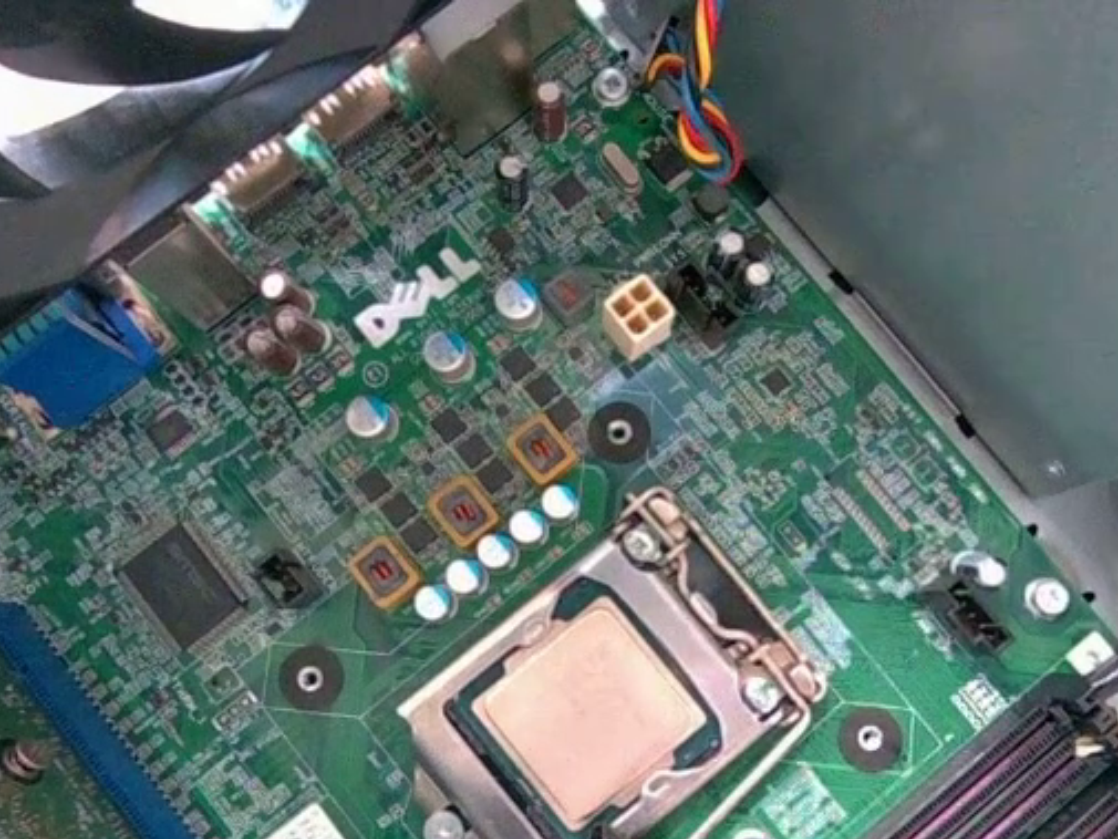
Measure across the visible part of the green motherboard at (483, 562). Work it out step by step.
True span ≈ 16.3 cm
Edges: (181, 816), (819, 281)
Span in the image = √((819 − 181)² + (816 − 281)²) = 833 px
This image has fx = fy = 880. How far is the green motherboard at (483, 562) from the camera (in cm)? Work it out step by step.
Depth = focal length × true span / span in the image = 880 × 16.3 / 833 = 17.2 cm
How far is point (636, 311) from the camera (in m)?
0.164
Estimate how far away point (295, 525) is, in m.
0.170
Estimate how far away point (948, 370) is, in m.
0.176
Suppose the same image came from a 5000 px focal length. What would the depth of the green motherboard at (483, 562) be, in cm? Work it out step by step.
Depth = focal length × true span / span in the image = 5000 × 16.3 / 833 = 97.8 cm
